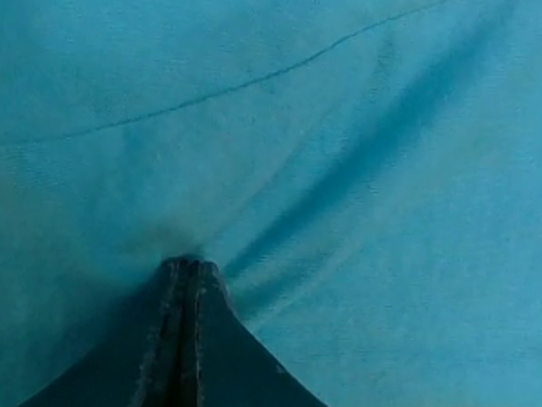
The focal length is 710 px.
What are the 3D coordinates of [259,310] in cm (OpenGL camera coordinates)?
(-0.3, -2.3, -15.7)

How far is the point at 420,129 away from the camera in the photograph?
156mm

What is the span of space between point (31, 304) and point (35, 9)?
6.0 centimetres

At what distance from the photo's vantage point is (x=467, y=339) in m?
0.17

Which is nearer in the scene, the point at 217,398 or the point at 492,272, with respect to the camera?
the point at 217,398

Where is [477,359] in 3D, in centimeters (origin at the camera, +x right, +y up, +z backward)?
(4.9, -3.7, -17.4)

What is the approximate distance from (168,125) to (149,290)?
33mm

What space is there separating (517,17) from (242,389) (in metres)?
0.11

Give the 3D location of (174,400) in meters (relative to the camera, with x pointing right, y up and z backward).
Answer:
(-0.012, -0.024, -0.086)

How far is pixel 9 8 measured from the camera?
5.07 inches

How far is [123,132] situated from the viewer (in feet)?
0.46

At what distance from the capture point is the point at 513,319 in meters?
0.17

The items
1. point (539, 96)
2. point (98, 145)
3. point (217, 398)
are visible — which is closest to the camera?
point (217, 398)

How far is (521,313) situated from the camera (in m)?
0.17

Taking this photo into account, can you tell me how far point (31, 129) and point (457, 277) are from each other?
101 millimetres

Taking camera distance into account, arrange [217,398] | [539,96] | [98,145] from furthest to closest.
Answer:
1. [539,96]
2. [98,145]
3. [217,398]

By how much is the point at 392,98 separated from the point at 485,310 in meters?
0.06

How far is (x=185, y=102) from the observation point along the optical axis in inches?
5.53

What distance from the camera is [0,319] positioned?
0.14 metres

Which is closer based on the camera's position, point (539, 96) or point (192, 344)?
point (192, 344)

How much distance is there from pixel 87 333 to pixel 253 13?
7.5cm

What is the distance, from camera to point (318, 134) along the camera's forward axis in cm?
15.2
